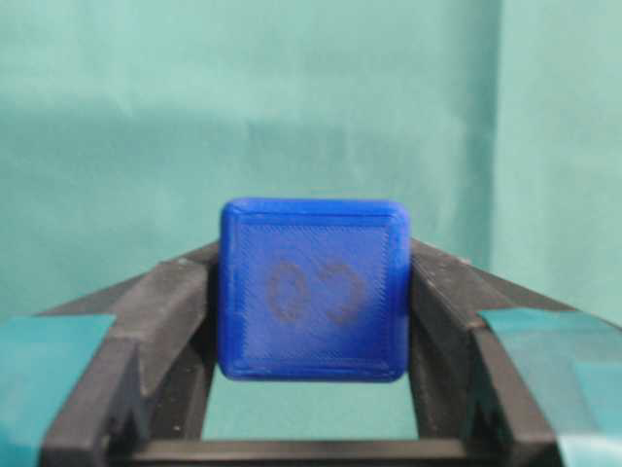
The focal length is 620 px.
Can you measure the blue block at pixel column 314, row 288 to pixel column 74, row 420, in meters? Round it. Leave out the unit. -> 0.06
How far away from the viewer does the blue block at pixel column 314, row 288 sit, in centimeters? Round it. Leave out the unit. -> 13
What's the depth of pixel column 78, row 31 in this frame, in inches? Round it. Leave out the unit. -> 11
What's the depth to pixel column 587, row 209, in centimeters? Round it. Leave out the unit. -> 27
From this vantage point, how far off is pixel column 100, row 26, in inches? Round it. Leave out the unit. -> 11
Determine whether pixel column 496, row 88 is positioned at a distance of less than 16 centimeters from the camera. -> no
